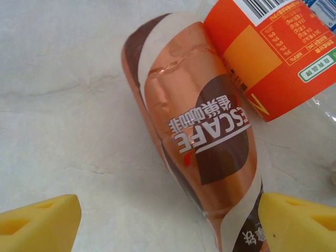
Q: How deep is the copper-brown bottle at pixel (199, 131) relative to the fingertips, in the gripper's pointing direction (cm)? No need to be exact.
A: Approximately 2 cm.
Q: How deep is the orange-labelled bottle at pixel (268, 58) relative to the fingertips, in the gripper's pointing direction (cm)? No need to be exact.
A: Approximately 5 cm.
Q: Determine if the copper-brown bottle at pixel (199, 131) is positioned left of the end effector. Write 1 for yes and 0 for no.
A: 0
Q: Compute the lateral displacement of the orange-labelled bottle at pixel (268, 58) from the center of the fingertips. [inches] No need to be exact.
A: From here, 2 in right.
